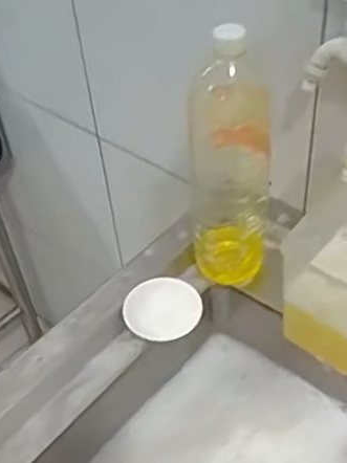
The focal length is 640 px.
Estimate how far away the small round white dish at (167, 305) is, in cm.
74.4
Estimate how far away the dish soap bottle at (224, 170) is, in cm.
70.4
